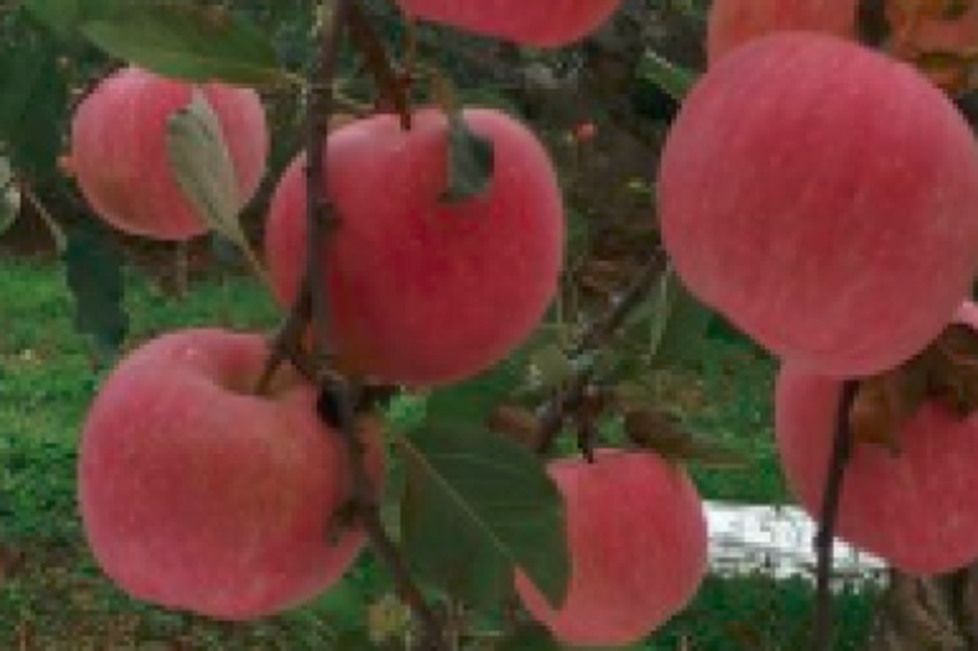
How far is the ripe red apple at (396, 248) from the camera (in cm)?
68.8
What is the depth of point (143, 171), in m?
0.832
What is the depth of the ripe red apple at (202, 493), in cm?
69.7
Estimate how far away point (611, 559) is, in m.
0.930
